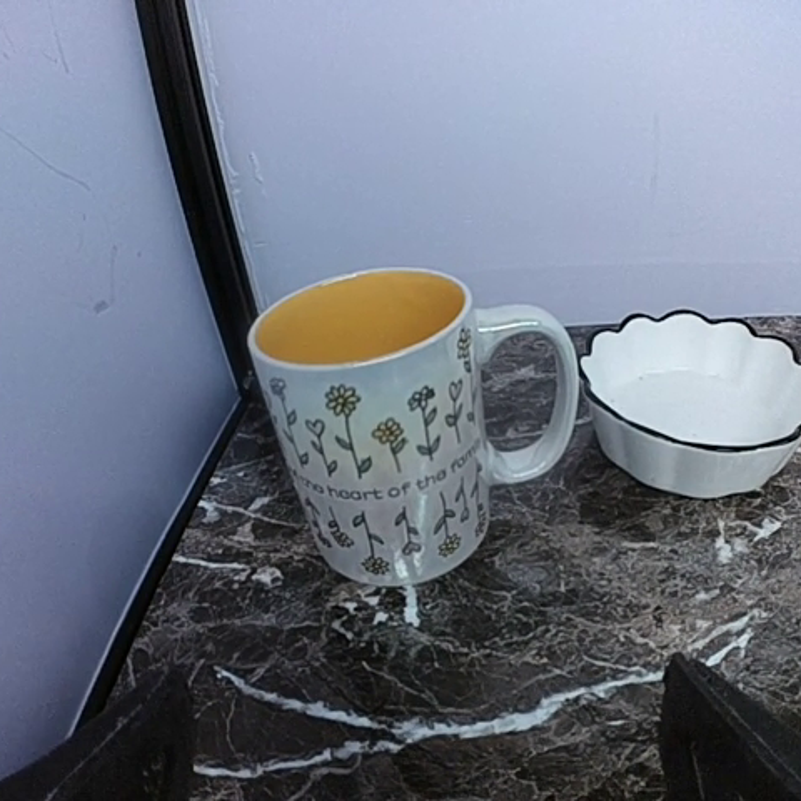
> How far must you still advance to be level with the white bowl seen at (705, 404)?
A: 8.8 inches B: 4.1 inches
A
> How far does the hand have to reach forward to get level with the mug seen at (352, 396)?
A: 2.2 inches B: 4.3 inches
B
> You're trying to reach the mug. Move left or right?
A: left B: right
A
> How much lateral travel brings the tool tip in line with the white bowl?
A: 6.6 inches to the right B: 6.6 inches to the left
A
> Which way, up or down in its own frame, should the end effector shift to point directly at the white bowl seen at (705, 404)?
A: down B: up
A
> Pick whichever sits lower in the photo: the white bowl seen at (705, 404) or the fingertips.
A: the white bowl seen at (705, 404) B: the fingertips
B
